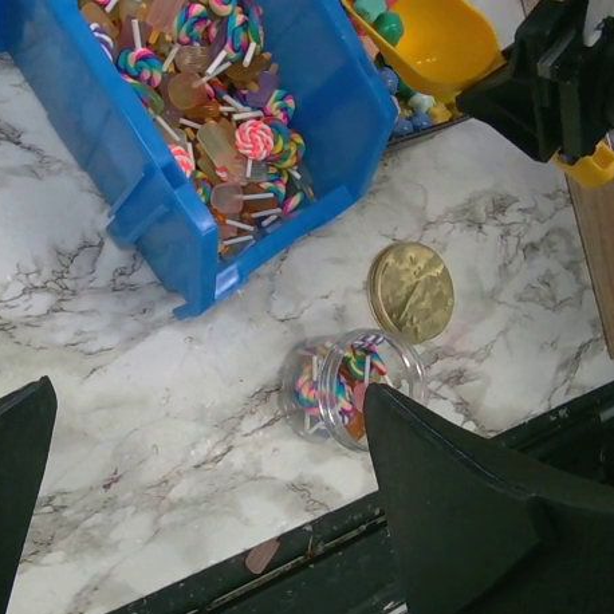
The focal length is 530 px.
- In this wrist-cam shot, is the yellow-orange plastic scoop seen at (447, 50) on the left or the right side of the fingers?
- It's right for the yellow-orange plastic scoop seen at (447, 50).
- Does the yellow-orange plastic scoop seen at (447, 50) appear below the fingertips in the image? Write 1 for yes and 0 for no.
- 0.
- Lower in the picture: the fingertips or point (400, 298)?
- In the picture, the fingertips appear lower than point (400, 298).
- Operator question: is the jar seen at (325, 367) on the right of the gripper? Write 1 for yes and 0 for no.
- 1
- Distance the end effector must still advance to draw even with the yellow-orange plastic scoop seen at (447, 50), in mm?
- Close to 296 mm.
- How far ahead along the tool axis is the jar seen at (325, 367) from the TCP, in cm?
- Roughly 11.4 cm ahead of the tips.
